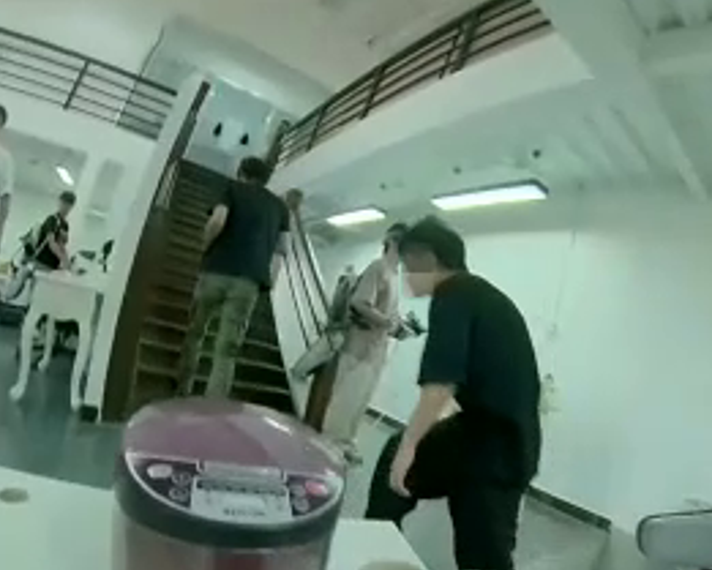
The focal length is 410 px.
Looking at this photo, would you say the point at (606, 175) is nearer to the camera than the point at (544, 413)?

No.

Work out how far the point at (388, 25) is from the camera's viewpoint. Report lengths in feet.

23

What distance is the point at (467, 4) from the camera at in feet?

19

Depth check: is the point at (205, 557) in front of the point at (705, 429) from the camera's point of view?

Yes.

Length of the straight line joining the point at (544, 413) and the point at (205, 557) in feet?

7

